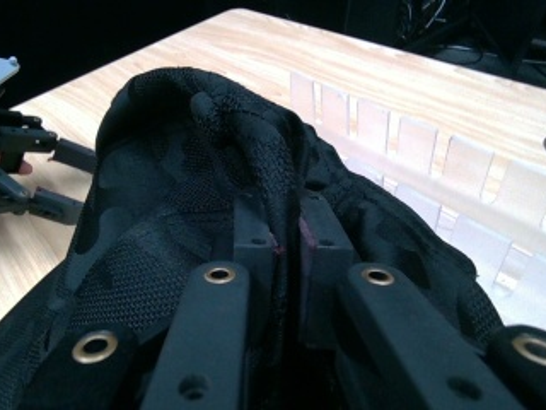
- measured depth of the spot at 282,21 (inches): 23
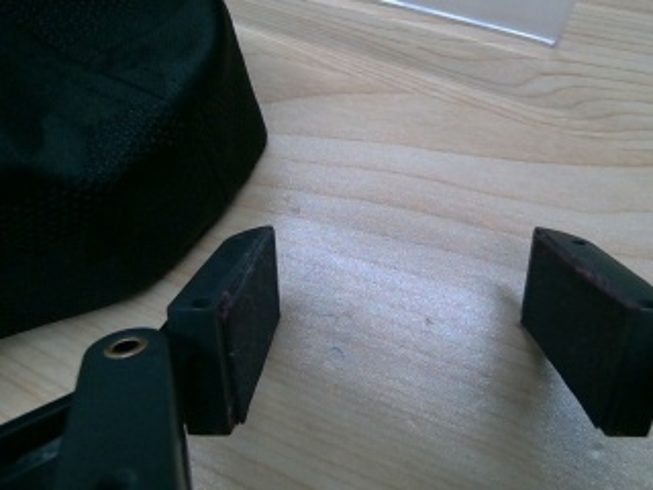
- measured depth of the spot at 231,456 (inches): 4
